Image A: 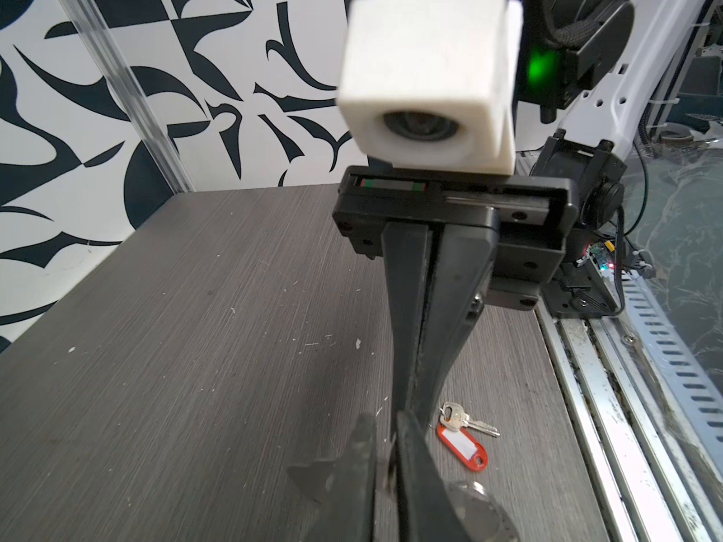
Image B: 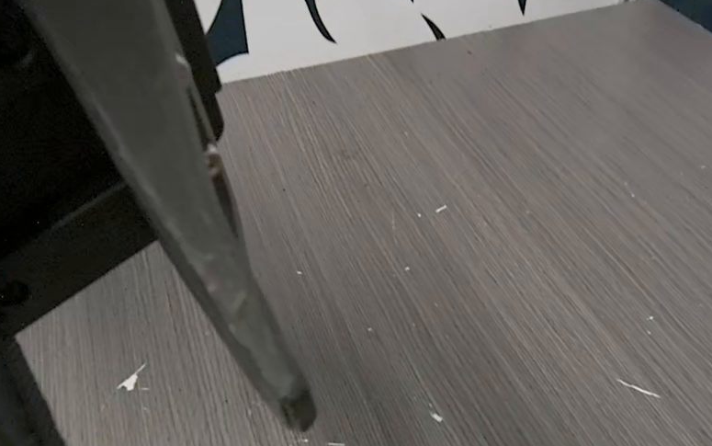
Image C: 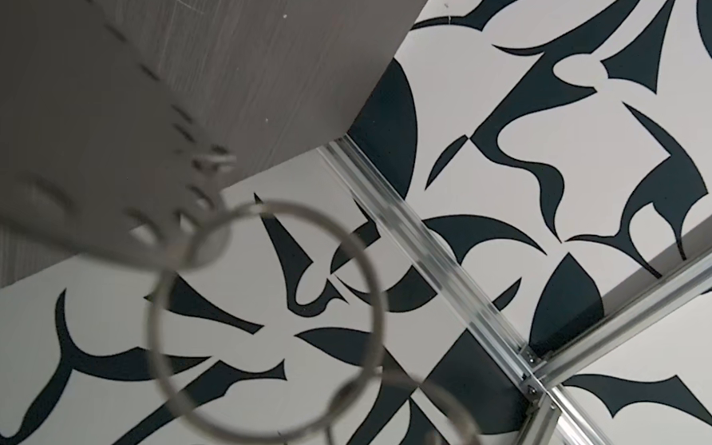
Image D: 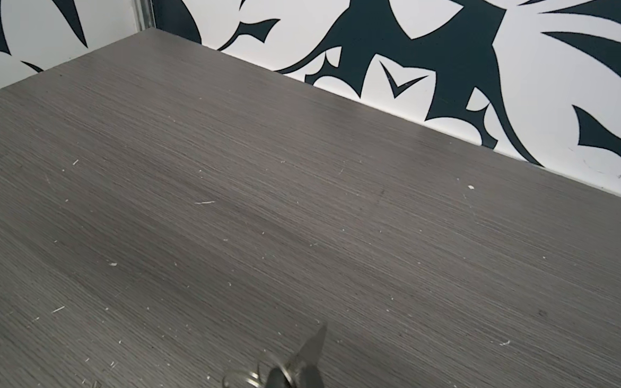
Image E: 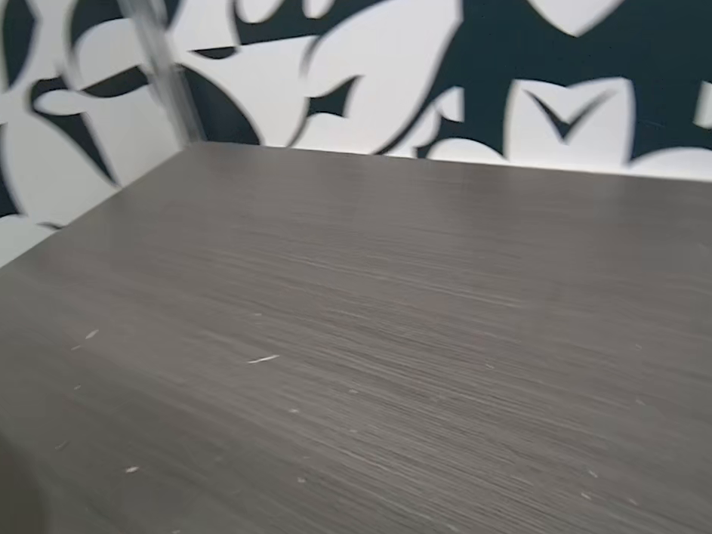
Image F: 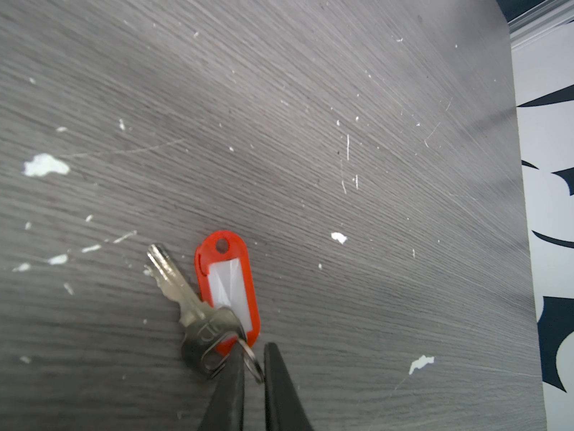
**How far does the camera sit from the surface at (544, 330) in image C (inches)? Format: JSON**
{"answer_in": 28.0}

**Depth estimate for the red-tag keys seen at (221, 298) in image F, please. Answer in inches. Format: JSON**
{"answer_in": 3.6}

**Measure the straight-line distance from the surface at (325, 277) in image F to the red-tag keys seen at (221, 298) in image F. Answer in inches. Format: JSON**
{"answer_in": 2.4}

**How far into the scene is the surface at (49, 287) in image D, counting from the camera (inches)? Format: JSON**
{"answer_in": 13.3}

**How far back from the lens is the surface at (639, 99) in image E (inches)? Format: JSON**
{"answer_in": 19.0}

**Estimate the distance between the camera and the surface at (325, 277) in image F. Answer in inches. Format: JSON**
{"answer_in": 5.2}

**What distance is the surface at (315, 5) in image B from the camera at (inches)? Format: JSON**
{"answer_in": 27.7}

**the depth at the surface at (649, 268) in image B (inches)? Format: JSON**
{"answer_in": 16.4}

